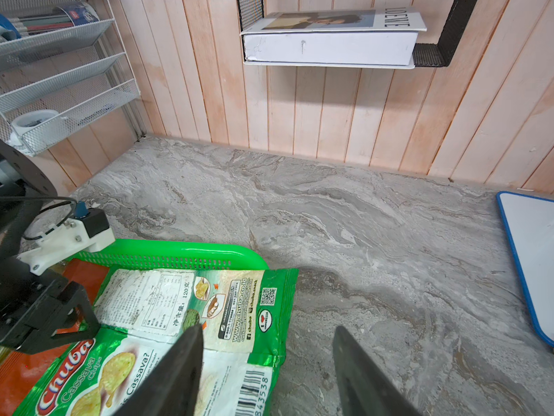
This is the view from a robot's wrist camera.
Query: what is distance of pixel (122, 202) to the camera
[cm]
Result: Roughly 56.2 centimeters.
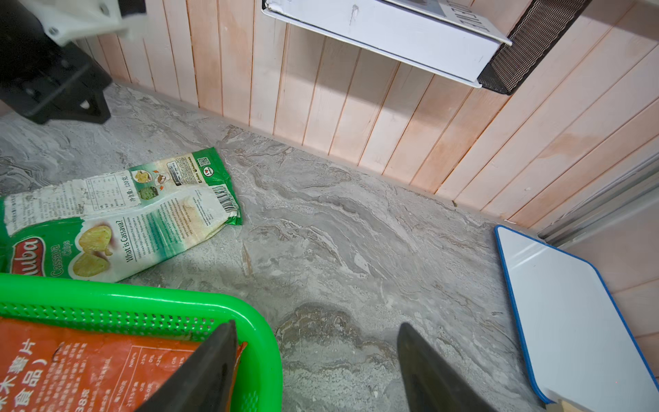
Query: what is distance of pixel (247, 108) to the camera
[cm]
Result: Roughly 55.5 centimeters.
